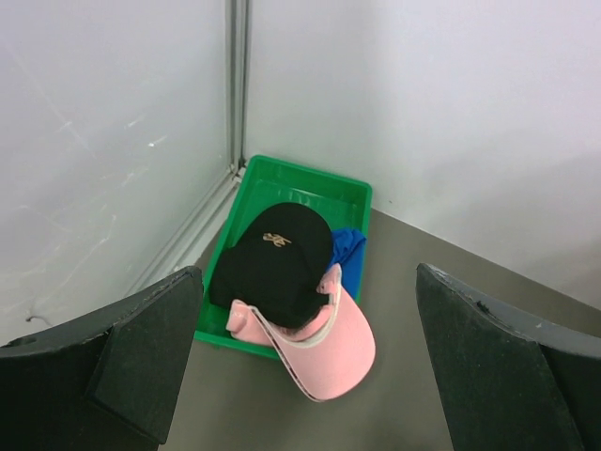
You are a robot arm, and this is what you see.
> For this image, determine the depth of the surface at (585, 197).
56.9 cm.
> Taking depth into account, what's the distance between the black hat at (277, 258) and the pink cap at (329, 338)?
14.2 cm.
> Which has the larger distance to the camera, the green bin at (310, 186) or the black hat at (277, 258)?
The green bin.
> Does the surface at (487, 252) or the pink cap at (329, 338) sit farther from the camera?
The surface at (487, 252).
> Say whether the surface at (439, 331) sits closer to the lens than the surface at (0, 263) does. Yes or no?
Yes.
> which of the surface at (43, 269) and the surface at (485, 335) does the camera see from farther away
The surface at (43, 269).
